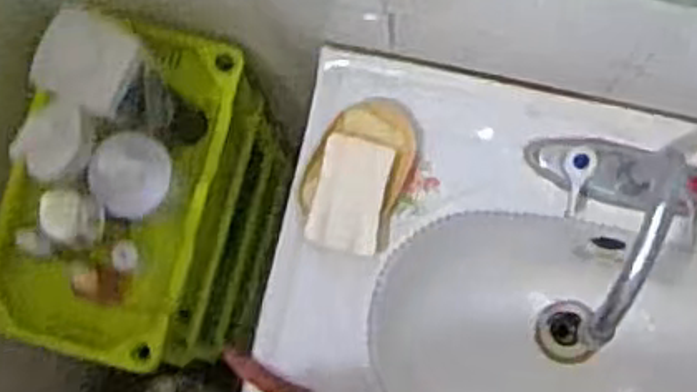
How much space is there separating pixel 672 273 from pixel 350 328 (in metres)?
0.316

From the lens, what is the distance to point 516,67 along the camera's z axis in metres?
0.943

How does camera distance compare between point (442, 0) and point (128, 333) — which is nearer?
point (442, 0)

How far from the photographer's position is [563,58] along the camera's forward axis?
937mm

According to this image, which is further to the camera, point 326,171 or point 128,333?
point 128,333

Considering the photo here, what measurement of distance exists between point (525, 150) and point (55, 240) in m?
0.445

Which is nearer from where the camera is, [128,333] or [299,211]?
[299,211]

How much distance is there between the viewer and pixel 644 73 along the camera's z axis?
92.6 cm

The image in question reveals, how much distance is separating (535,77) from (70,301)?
51.4 cm

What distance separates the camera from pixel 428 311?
38.12 inches

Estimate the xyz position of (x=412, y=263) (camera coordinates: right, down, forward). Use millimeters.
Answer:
(62, 65, 956)

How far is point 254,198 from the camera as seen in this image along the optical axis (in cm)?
140.1

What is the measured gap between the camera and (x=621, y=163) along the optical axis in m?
0.906

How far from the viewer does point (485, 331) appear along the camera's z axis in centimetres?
98.5

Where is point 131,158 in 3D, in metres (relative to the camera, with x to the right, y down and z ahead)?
(-0.208, -0.036, 0.954)

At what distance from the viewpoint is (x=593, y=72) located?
93.4 centimetres

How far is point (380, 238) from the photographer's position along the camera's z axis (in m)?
0.915

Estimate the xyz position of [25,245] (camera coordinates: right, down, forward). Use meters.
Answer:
(-0.302, 0.046, 0.930)

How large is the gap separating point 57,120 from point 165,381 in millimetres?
862

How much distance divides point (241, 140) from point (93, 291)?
0.990 ft

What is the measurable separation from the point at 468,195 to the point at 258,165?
0.510 meters
